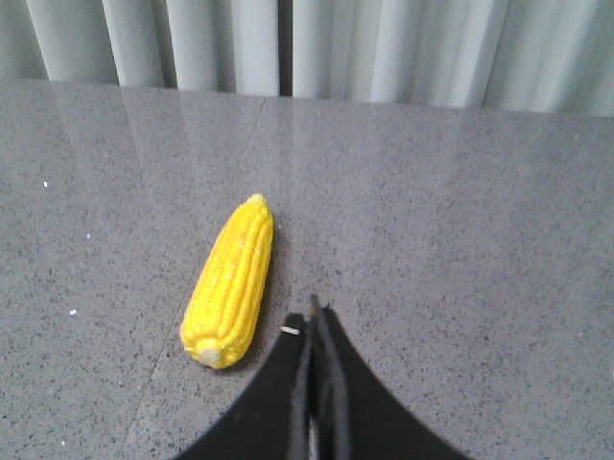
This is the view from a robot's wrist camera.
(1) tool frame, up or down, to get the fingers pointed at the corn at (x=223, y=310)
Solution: Down
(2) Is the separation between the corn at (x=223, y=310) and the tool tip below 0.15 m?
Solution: No
